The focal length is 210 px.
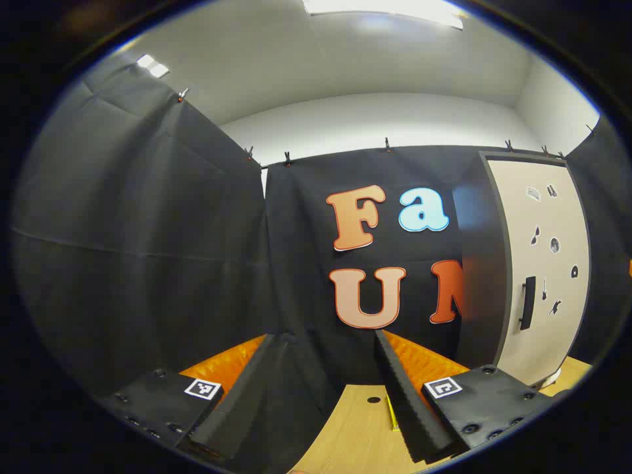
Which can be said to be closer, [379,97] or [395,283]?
[395,283]

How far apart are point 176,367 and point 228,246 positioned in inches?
19.27

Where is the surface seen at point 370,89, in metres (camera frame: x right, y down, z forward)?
(0.542, -1.734, 1.615)

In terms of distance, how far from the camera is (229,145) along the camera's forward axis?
765 millimetres

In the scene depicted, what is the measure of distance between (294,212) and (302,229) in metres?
0.102

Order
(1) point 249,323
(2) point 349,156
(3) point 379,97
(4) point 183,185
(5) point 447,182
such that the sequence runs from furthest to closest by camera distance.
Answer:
1. (3) point 379,97
2. (2) point 349,156
3. (5) point 447,182
4. (1) point 249,323
5. (4) point 183,185

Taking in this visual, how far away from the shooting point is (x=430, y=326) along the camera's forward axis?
28.04 inches

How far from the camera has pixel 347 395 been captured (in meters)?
0.667

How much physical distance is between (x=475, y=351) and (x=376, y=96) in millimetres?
2197

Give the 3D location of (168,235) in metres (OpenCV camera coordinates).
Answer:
(-0.382, -0.006, 0.450)

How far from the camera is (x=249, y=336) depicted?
2.208 ft

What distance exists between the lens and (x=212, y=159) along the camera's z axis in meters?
0.660

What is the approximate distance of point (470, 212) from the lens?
0.543 meters

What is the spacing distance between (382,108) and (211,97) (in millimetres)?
1835

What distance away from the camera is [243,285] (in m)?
0.730

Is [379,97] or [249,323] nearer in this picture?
[249,323]

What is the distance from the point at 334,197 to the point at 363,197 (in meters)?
0.138

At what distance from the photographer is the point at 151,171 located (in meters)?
0.398

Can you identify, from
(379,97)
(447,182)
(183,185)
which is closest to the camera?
(183,185)

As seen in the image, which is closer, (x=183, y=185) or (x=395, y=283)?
(x=183, y=185)

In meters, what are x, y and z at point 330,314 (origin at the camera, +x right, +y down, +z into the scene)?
(0.063, 0.405, 0.908)

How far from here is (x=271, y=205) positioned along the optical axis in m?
1.036

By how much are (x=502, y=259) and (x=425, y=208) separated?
0.538 metres
